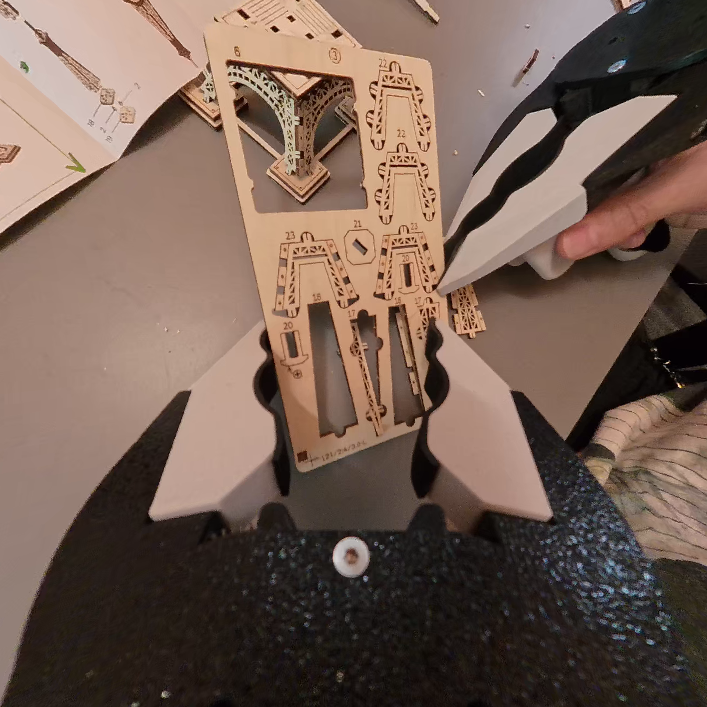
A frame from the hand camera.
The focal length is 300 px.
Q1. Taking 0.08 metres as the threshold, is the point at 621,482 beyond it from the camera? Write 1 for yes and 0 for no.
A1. 1

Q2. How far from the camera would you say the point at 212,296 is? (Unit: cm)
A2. Roughly 14.8 centimetres.

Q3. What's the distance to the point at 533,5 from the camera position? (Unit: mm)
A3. Roughly 224 millimetres.

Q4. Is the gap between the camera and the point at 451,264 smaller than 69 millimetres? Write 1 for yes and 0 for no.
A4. 0

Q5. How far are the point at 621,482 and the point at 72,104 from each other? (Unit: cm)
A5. The distance is about 37.4 centimetres.

